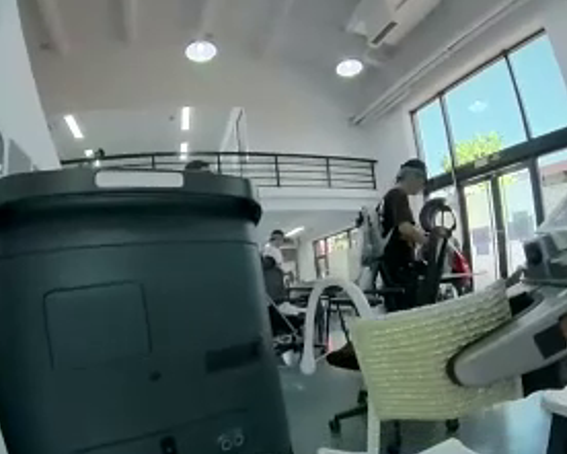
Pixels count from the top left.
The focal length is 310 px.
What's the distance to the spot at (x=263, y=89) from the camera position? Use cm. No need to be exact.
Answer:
It's roughly 652 centimeters from the lens.
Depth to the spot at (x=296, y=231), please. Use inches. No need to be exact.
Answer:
Maybe 274 inches.
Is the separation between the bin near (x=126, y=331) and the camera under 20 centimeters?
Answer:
No
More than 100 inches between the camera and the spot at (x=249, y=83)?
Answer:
Yes
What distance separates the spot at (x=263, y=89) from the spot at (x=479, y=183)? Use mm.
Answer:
It comes to 4654 millimeters.
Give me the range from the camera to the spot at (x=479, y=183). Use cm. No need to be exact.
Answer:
I'd estimate 544 centimeters.
